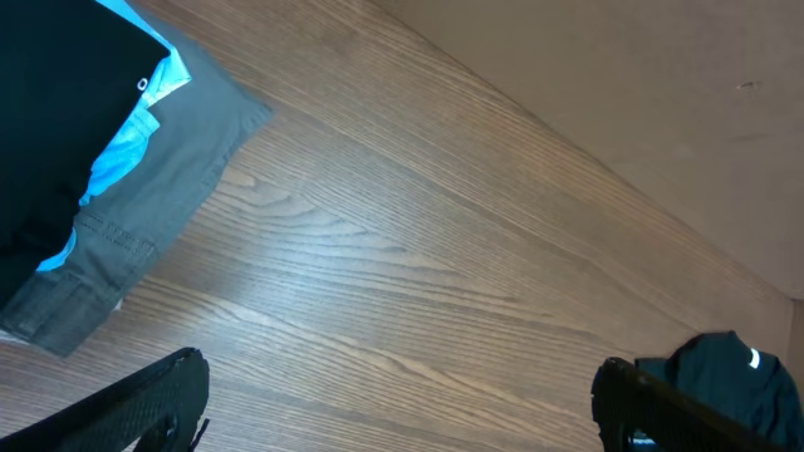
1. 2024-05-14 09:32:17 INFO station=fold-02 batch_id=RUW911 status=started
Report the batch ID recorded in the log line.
The batch ID recorded is RUW911.
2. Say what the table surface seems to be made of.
Wood or wood-look laminate
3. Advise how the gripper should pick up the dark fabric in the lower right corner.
Pinch a raised fold of the fabric gently and lift it slowly so it doesn't snag.
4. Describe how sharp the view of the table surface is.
The table surface is reasonably sharp, with its grain lines clearly visible.
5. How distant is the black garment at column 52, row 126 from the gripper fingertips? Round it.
11 inches
